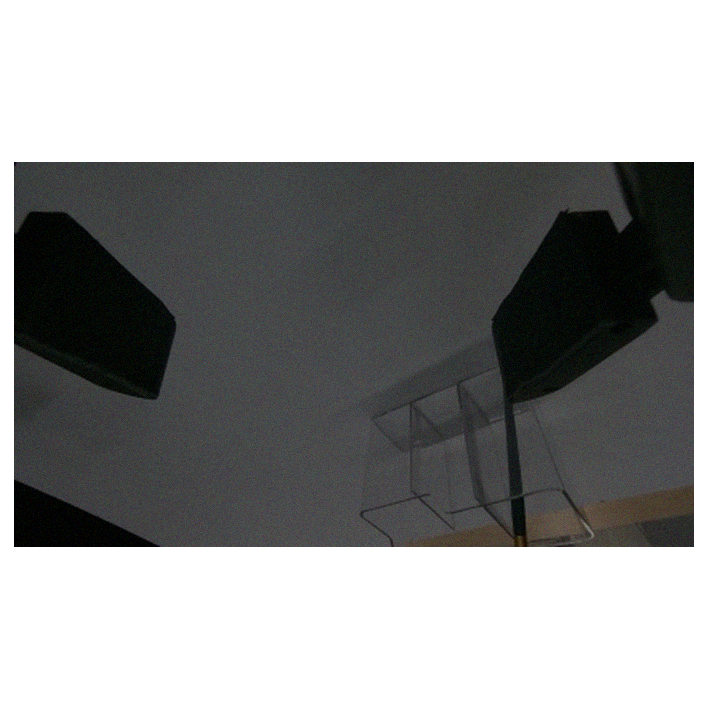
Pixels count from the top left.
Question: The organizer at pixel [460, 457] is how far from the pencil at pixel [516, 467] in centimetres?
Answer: 3.5

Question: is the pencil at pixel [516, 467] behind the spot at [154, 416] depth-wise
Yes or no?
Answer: No.

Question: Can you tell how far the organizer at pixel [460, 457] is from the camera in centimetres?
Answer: 21.3

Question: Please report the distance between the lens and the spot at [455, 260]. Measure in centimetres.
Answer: 20.6

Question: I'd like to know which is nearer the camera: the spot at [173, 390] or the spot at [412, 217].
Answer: spot at [412, 217]

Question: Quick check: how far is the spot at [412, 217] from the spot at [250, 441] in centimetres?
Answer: 26.0

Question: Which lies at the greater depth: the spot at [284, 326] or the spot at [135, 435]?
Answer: spot at [135, 435]

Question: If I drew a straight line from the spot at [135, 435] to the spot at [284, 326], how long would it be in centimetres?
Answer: 23.5

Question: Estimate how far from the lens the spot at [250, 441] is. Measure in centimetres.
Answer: 34.4

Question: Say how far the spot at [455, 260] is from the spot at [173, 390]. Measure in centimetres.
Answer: 25.9

